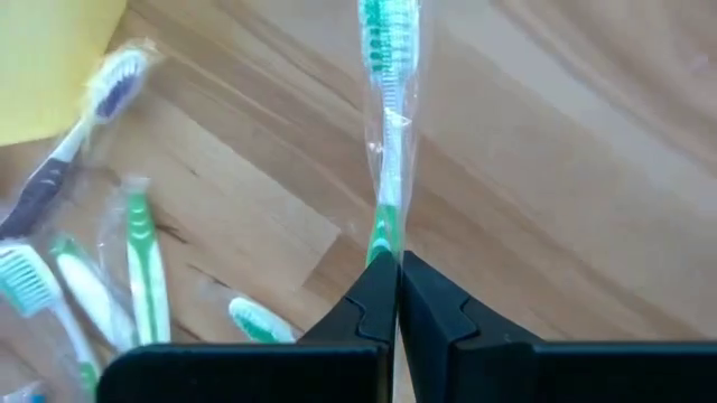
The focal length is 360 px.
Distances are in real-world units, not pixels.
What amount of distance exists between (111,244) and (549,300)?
20.1 cm

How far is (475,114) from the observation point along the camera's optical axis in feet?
0.455

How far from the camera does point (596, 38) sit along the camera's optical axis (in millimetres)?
128

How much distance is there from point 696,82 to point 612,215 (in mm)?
53

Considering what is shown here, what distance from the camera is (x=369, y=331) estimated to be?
0.061 metres

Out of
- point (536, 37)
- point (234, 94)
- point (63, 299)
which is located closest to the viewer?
point (536, 37)

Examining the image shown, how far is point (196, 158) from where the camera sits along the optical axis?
160 mm

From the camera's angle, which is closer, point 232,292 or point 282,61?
point 282,61

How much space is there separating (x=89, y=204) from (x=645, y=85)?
0.790ft

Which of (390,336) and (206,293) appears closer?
(390,336)

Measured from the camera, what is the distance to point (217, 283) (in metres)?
0.170

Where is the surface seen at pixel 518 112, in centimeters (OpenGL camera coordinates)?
(5.7, 3.4, -13.6)

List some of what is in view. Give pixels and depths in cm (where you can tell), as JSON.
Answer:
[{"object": "yellow bin", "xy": [50, 62]}, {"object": "green toothbrush", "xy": [388, 123], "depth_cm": 14.5}, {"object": "wooden table", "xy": [561, 168], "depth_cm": 13.7}]

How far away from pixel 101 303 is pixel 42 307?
2.4 cm

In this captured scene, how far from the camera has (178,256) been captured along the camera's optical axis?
0.171 metres

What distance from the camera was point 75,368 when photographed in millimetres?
193

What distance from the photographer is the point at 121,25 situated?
0.155 meters

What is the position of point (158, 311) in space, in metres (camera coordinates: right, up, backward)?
(-0.100, -0.053, -0.174)
